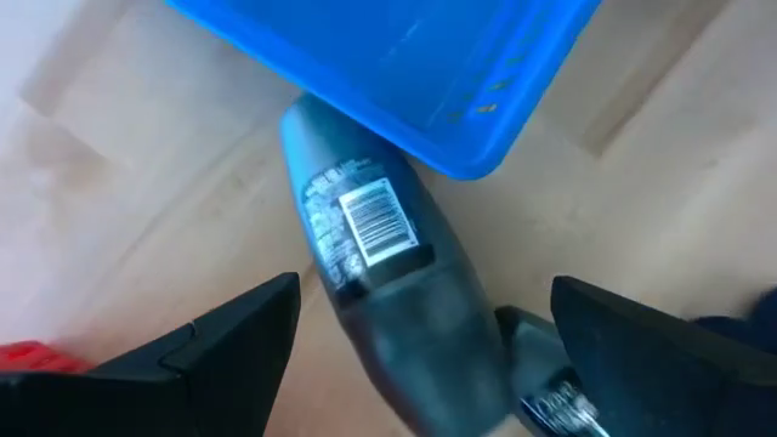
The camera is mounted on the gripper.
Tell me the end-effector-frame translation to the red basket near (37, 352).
left: 5.2 in, down: 1.3 in and forward: 0.5 in
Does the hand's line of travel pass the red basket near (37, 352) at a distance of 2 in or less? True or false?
false
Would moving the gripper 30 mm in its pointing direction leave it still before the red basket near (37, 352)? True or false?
false
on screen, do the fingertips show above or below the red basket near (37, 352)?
above
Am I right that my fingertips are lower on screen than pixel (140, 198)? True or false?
true
